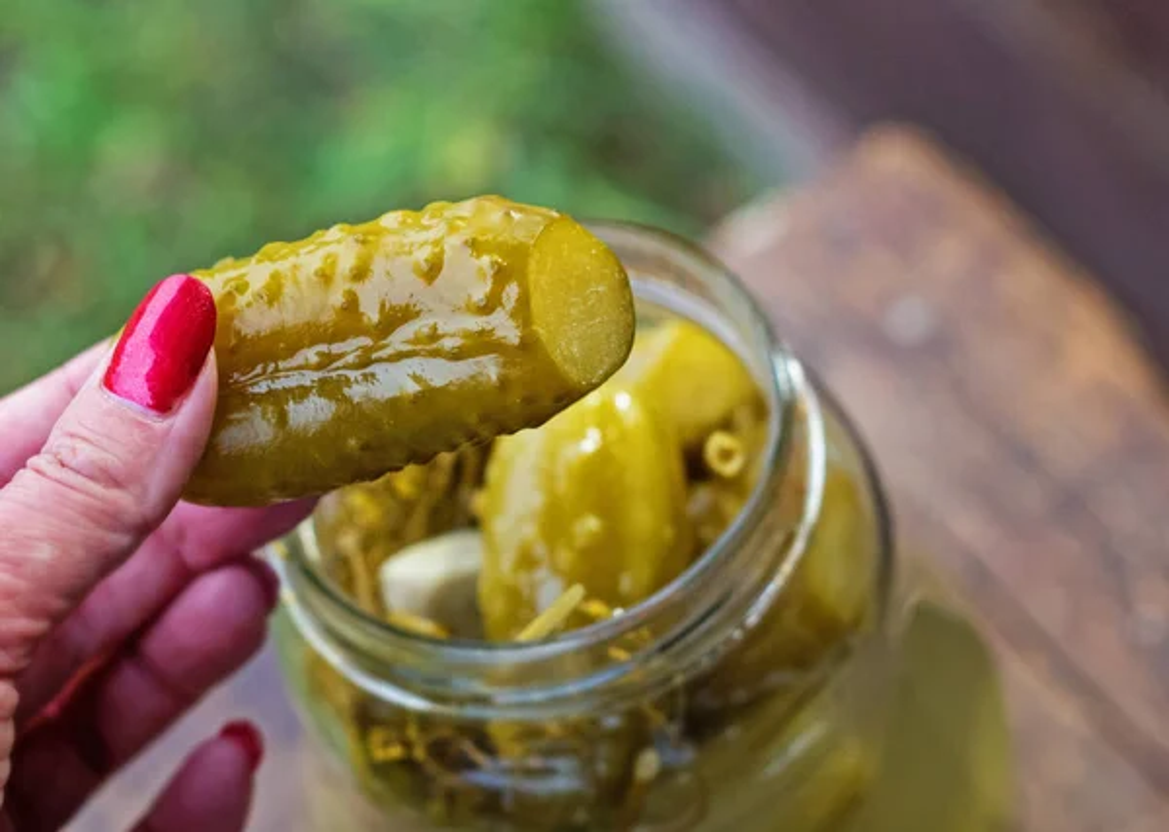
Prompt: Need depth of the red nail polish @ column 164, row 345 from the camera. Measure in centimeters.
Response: 24.0

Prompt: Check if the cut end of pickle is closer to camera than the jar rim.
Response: yes

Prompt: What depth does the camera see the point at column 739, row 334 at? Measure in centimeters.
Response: 31.1

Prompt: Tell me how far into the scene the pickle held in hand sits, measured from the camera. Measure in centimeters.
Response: 23.9

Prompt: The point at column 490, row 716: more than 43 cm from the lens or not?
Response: no

